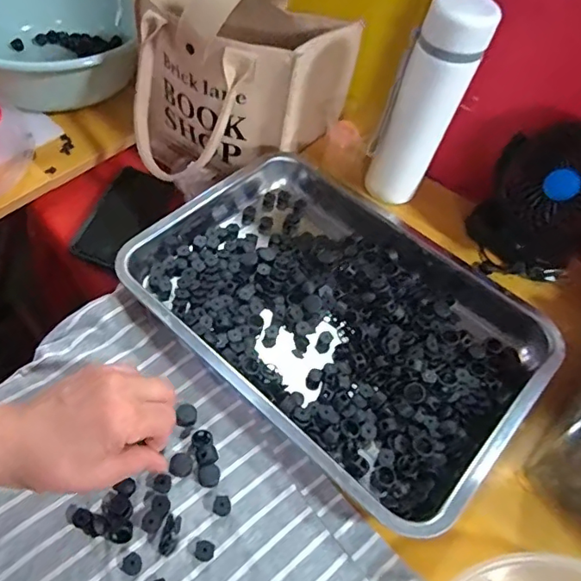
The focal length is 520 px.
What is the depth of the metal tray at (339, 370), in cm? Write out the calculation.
Endpoints: (148, 226), (497, 460)
True span ≈ 39.7 cm
Span in the image = √((497 - 148)² + (460 - 226)²) = 420 px
Distance from the camera = focal length × true span / span in the image = 520 × 39.7 / 420 = 49.2 cm
